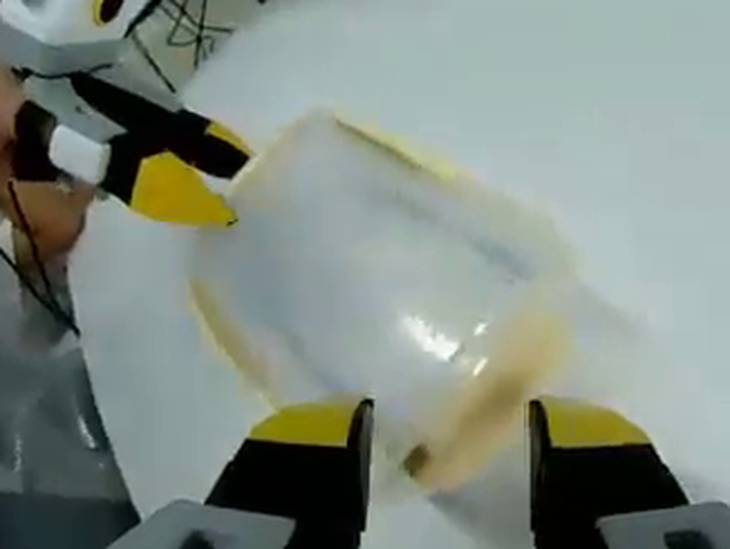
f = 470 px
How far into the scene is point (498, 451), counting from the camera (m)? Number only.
0.181

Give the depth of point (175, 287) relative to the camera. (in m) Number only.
0.369

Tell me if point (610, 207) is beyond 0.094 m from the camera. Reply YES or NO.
YES

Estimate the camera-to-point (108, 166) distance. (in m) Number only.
0.191

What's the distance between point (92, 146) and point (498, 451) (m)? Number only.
0.217

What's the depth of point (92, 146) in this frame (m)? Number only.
0.184

